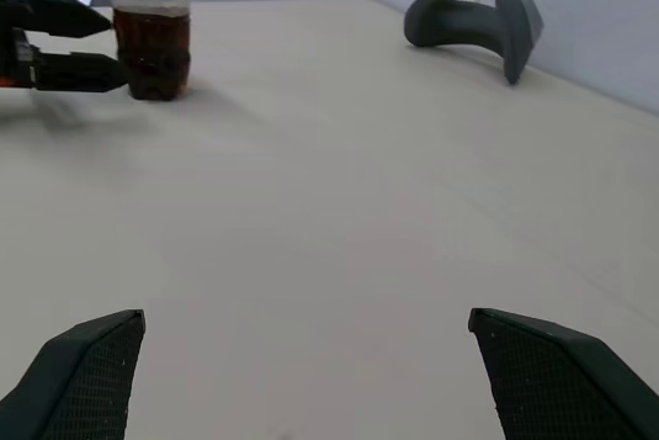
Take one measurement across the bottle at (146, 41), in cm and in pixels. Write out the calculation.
Actual size ≈ 5.8 cm
Opposite edges: (117, 42), (189, 40)
Size in the image = sqrt((189 - 117)^2 + (42 - 40)^2) = 72 px
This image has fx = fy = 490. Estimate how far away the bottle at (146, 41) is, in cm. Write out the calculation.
Distance = focal length * actual size / size in the image = 490 * 5.8 / 72 = 39.5 cm
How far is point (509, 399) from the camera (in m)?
0.09
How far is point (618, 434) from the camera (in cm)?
6.2
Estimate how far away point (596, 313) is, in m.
0.28
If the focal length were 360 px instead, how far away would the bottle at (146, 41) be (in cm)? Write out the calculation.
Distance = focal length * actual size / size in the image = 360 * 5.8 / 72 = 29.0 cm
